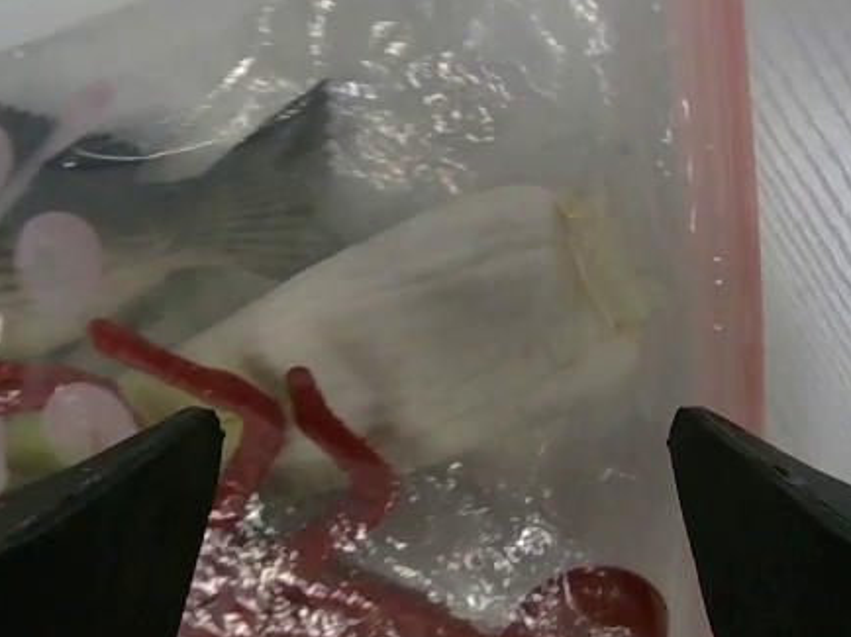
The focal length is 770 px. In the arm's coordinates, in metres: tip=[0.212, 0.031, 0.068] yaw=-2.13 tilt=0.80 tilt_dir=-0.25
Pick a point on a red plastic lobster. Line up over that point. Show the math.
Red plastic lobster: at (295, 636)
Spot straight below the gripper: (509, 370)
Error right in the image ≈ -0.042 m
Error up in the image ≈ -0.061 m
Image right, in the arm's axes = (cos(yaw), sin(yaw)) = (cos(-2.13), sin(-2.13)) = (-0.531, -0.848)
Image up, in the arm's axes = (-sin(yaw), cos(yaw)) = (0.848, -0.531)
Move = error right × image right + error up × image up = -0.042 × (-0.531, -0.848) + (-0.061) × (0.848, -0.531) = (-0.029, 0.068) m
New position = tip + move = (0.212, 0.031) + (-0.029, 0.068) = (0.183, 0.099) m
Distance to move = √((-0.029)² + 0.068²) = 0.074 m
Lined up to begin with (within 0.02 m)? 0.074 ≥ 0.02, so no
